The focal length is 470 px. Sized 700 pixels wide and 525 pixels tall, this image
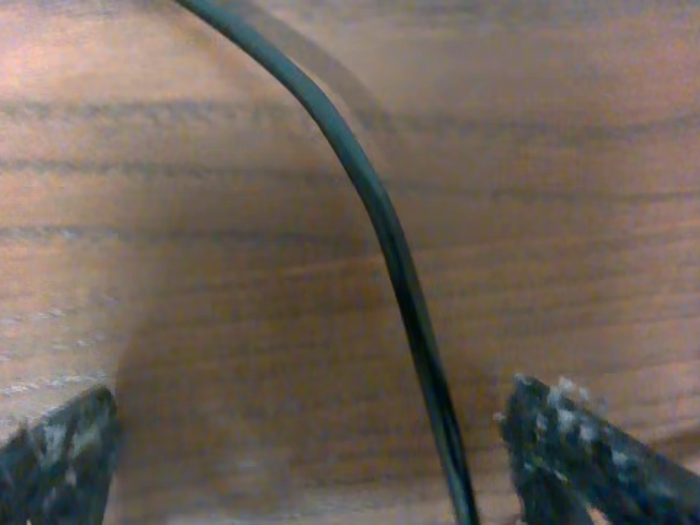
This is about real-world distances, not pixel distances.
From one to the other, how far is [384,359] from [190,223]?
0.052 metres

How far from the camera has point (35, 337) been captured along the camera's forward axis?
0.310 ft

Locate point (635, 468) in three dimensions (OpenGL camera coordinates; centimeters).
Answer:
(3.9, -2.8, -6.9)

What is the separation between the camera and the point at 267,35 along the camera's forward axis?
0.106m

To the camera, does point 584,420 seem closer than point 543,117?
Yes

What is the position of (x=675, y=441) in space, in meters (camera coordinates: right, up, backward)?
(0.072, -0.039, -0.112)

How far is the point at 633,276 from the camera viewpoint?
0.114m

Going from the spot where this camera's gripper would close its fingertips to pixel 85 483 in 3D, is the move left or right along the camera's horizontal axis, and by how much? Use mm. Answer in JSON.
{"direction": "left", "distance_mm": 39}

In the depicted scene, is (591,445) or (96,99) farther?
(96,99)

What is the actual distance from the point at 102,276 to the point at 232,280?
0.028 metres

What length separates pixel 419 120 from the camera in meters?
0.109

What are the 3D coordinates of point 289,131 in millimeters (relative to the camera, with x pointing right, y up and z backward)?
(-14, 29, -105)

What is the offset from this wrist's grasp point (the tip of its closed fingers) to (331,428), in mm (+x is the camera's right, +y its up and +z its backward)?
(6, -1, -7)

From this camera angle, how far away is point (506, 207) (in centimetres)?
11.1

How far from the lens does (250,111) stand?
104mm

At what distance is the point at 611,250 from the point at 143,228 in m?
0.105

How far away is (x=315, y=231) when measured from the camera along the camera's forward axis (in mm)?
104

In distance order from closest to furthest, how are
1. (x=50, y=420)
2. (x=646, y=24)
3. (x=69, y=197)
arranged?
1. (x=50, y=420)
2. (x=69, y=197)
3. (x=646, y=24)

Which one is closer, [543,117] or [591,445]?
[591,445]

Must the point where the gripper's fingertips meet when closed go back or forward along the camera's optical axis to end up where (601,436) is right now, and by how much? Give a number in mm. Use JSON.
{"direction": "back", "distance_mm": 17}

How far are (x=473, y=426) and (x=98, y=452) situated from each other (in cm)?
7.8

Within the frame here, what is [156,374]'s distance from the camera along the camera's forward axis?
97mm

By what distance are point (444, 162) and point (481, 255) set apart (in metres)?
0.023

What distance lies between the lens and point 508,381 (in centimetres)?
10.8

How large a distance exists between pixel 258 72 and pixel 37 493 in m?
0.091

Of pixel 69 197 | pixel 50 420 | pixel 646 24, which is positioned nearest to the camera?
pixel 50 420

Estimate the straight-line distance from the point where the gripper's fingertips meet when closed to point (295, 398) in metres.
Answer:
0.009
